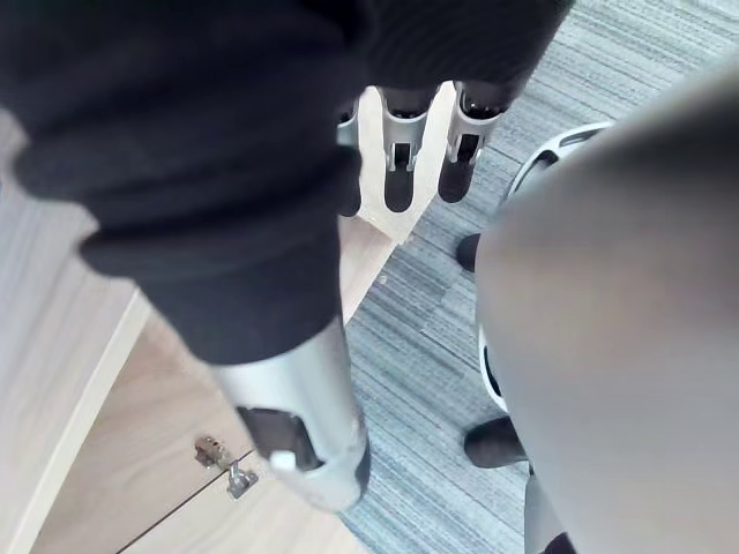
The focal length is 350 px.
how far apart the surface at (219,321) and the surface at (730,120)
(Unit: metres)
0.115
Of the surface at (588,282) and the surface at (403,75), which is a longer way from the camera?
surface at (588,282)
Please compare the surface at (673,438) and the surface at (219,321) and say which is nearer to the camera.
surface at (219,321)
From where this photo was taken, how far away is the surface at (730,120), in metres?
0.076
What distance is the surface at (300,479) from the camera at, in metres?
0.074
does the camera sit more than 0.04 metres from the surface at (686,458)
Yes
